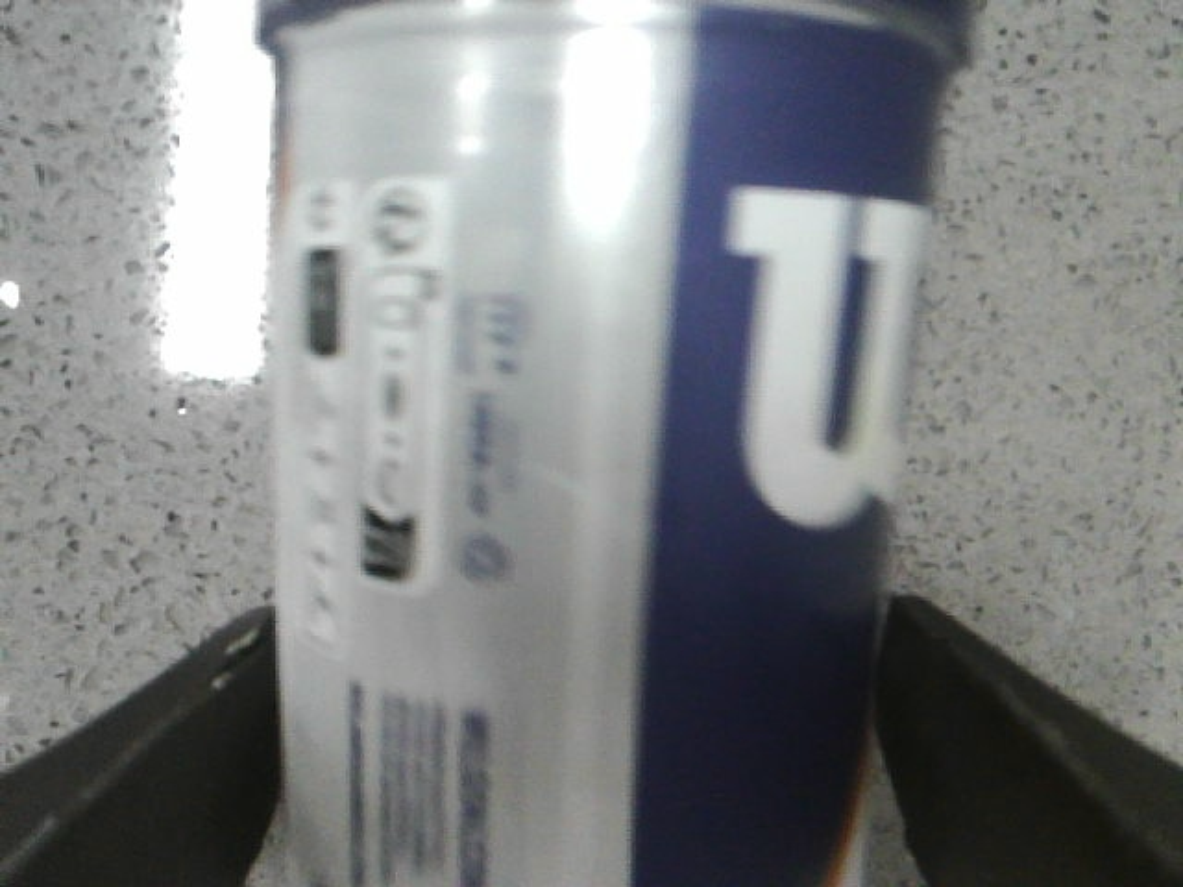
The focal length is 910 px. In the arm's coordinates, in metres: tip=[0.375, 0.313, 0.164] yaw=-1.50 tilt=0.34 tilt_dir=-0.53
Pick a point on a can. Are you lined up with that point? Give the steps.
Can: at (601, 241)
Spot straight below the gripper: (609, 671)
Error right in the image ≈ -0.007 m
Error up in the image ≈ 0.051 m
Image right, in the arm's axes = (cos(yaw), sin(yaw)) = (cos(-1.50), sin(-1.50)) = (0.071, -0.997)
Image up, in the arm's axes = (-sin(yaw), cos(yaw)) = (0.997, 0.071)
Move = error right * image right + error up * image up = -0.007 * (0.071, -0.997) + 0.051 * (0.997, 0.071) = (0.050, 0.011) m
Goal = tip + move = (0.375, 0.313) + (0.050, 0.011) = (0.425, 0.324) m
Length of the move = sqrt(0.050^2 + 0.011^2) = 0.051 m
Lined up (within 0.02 m)? 0.051 >= 0.02, so no
